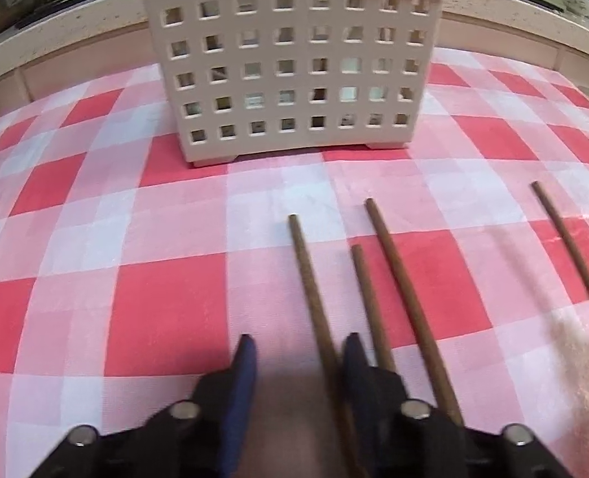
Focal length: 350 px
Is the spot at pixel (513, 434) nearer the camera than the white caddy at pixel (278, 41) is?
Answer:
Yes.
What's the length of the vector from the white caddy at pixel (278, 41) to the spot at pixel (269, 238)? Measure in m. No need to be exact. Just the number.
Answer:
0.10
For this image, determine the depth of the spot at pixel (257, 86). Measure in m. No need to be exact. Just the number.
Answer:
0.17
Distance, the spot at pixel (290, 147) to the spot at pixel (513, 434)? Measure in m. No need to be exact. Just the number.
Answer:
0.18
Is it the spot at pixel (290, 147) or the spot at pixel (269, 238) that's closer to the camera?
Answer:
spot at pixel (269, 238)
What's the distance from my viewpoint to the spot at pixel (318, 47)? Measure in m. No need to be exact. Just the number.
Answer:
0.15
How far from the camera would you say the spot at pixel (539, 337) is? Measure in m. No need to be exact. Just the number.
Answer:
0.13
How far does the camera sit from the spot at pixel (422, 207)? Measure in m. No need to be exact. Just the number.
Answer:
0.18
